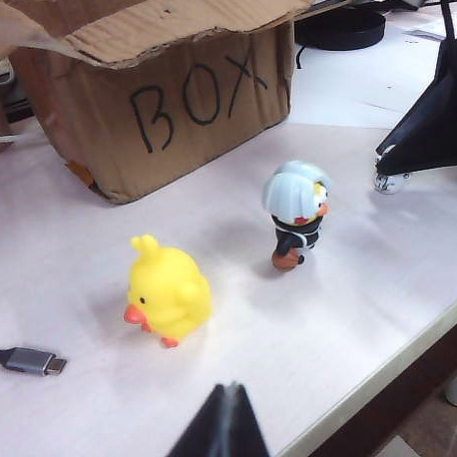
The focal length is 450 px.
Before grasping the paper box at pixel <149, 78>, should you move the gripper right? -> No
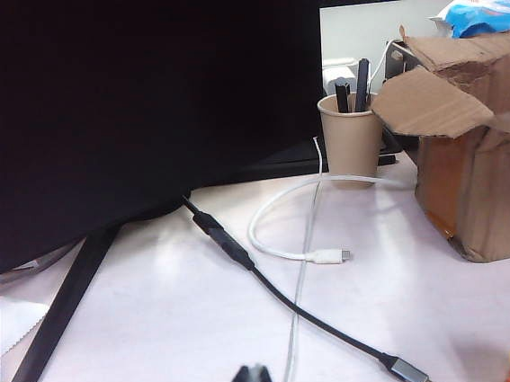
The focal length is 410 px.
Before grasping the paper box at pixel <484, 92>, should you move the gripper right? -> Yes
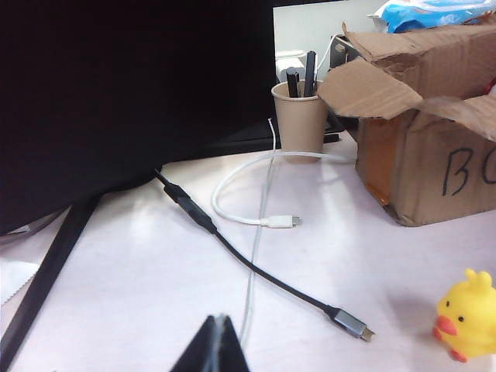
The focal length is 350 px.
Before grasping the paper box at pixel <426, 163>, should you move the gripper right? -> Yes
